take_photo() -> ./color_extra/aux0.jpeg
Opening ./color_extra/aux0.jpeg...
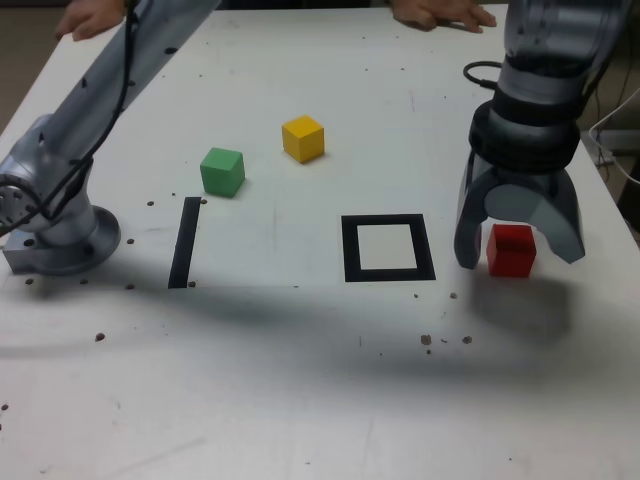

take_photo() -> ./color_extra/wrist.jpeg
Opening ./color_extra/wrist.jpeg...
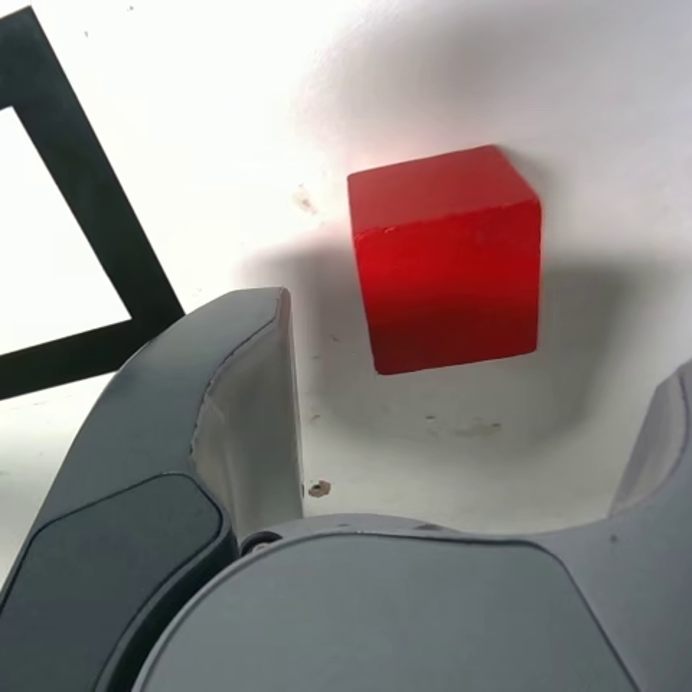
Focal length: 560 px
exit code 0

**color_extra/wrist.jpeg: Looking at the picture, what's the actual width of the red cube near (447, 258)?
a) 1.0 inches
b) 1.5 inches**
b

